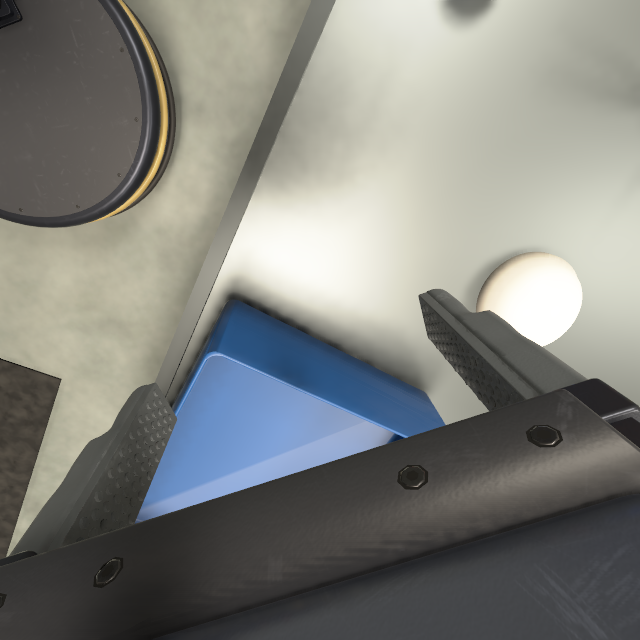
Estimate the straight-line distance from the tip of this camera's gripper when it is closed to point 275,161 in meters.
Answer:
0.247

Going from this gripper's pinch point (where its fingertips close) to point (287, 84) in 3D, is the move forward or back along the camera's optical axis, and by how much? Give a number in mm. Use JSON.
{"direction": "forward", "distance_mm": 143}

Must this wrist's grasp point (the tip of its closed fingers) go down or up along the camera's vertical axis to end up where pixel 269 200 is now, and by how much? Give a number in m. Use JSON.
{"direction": "up", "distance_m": 0.128}

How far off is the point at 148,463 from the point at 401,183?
320mm

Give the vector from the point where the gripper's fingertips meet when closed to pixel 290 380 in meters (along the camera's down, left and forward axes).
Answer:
(0.032, 0.012, 0.143)

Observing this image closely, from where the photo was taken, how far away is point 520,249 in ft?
1.294

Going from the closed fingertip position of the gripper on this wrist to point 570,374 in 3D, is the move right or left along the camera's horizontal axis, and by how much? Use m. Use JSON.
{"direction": "right", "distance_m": 0.067}

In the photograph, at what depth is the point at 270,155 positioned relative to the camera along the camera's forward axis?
0.339 meters

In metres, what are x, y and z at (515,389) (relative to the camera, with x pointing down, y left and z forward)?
(0.016, -0.045, 0.086)

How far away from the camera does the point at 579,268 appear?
409mm

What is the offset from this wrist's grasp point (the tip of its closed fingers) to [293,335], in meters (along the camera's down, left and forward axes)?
(0.000, 0.016, 0.226)

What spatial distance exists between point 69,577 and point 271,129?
31.7 centimetres

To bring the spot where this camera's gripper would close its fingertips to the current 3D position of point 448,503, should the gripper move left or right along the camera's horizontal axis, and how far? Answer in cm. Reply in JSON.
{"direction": "right", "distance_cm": 2.9}

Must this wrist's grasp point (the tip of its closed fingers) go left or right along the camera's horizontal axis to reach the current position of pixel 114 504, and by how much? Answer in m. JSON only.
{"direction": "left", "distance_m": 0.048}

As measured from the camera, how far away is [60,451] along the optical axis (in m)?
1.470

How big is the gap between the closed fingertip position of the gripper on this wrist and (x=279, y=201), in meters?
0.239

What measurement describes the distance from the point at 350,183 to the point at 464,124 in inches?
4.52

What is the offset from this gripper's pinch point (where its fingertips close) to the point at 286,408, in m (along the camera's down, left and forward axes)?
(0.088, 0.028, 0.287)

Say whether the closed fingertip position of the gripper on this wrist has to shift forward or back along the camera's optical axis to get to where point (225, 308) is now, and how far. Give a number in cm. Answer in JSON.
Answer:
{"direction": "forward", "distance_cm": 20.9}

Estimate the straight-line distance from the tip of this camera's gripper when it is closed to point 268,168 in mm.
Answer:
245
